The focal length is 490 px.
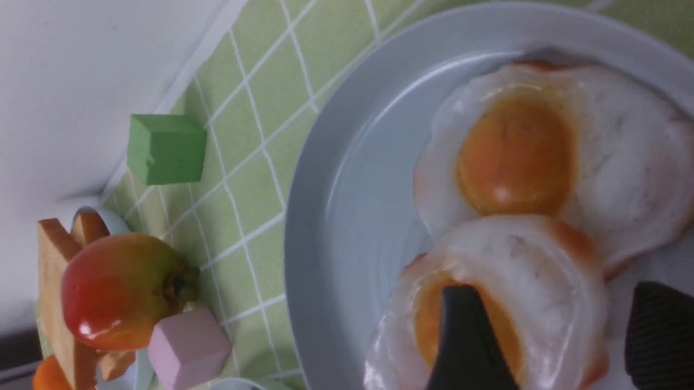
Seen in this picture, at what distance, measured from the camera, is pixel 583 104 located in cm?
13.8

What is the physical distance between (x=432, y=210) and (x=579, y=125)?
0.058 meters

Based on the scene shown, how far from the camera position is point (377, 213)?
206 mm

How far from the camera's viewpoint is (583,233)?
0.139 meters

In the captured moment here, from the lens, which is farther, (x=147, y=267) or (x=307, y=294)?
(x=147, y=267)

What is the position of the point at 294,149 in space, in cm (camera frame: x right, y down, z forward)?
(-3.2, -2.8, 24.8)

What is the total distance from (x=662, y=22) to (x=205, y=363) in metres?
0.287

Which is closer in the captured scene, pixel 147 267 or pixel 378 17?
pixel 378 17

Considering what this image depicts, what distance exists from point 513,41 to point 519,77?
0.036 ft

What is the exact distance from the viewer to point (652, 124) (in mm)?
126

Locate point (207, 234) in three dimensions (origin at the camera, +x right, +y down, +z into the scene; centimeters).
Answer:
(-9.9, 2.1, 32.6)

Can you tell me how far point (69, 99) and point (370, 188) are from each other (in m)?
0.230

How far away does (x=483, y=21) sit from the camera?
149 millimetres

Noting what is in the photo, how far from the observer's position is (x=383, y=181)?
0.201 metres

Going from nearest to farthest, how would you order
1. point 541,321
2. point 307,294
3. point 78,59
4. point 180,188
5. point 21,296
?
point 541,321 < point 307,294 < point 78,59 < point 180,188 < point 21,296

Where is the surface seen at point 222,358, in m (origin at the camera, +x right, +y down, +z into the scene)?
(-0.086, 0.099, 0.315)

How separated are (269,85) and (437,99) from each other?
115mm

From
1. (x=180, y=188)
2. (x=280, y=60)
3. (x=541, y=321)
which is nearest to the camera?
(x=541, y=321)

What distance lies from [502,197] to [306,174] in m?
0.092

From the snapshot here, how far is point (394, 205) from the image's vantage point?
19.8 centimetres

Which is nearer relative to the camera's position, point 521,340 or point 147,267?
point 521,340

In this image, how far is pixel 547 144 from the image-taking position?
0.143 metres

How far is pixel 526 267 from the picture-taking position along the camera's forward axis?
14.1cm
